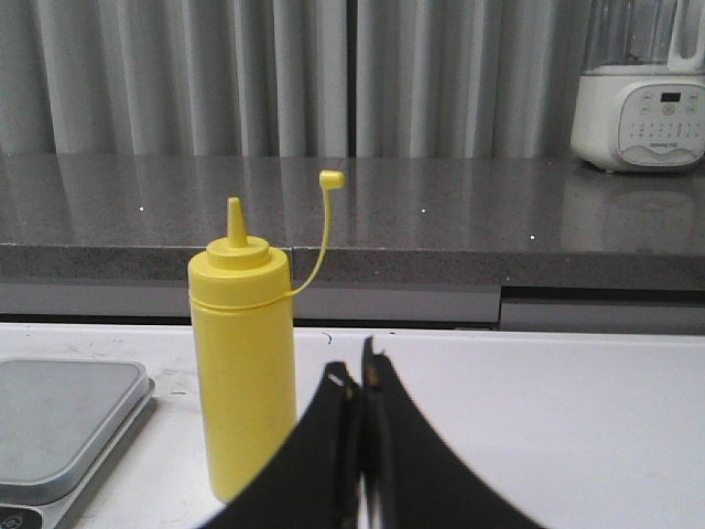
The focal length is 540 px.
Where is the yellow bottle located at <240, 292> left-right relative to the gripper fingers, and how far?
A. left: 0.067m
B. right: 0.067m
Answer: A
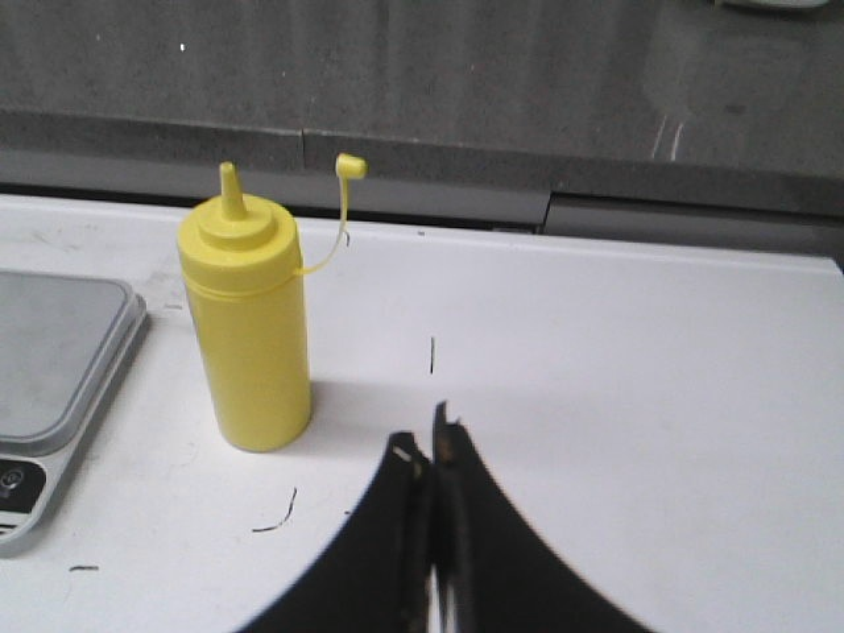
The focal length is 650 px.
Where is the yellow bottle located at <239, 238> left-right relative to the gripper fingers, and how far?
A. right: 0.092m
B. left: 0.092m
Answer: B
